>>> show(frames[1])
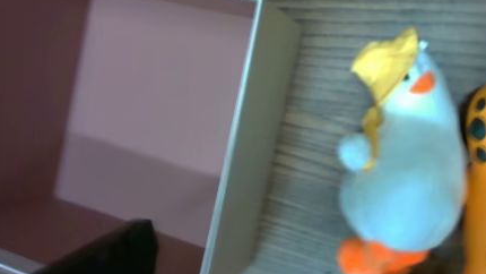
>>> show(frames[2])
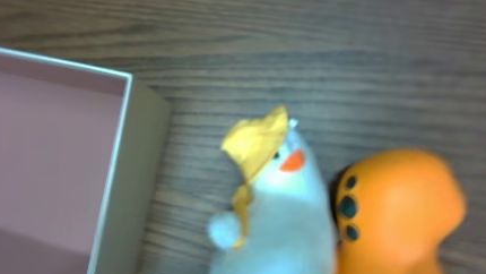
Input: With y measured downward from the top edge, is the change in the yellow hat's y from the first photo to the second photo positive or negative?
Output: positive
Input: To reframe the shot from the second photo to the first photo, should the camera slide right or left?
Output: left
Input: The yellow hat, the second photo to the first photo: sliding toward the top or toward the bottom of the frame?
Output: toward the top
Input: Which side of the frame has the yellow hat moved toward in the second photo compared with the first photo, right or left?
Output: left
